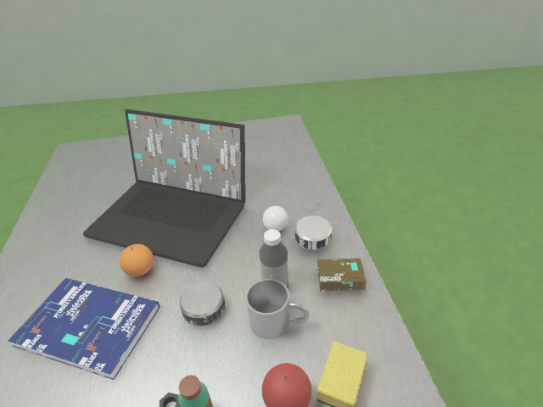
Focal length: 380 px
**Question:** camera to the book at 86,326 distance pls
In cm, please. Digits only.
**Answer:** 72.1

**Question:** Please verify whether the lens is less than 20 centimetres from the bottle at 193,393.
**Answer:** No

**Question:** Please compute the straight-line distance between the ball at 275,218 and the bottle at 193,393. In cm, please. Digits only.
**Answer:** 43.4

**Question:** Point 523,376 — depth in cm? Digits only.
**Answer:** 143.5

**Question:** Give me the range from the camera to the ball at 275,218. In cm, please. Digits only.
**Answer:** 88.4

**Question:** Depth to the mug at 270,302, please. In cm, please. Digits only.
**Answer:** 75.3

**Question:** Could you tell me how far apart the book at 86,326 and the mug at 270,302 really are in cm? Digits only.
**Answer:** 34.7

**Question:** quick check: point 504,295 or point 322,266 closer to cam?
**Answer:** point 322,266

